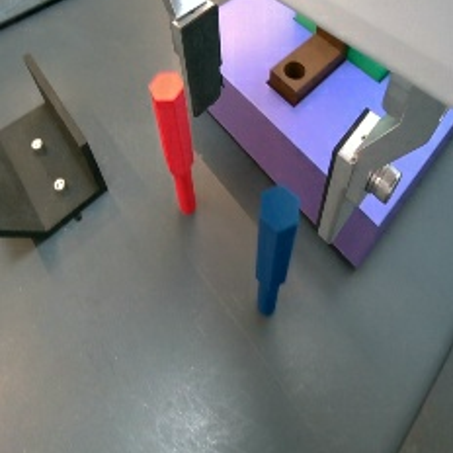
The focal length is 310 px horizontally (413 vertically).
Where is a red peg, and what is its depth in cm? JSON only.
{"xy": [166, 88], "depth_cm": 19.4}
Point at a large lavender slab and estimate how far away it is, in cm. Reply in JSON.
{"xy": [293, 147], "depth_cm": 24.0}
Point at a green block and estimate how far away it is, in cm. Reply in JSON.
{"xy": [371, 69], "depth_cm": 27.0}
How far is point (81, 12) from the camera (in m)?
0.41
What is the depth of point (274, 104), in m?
0.26
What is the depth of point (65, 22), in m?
0.40
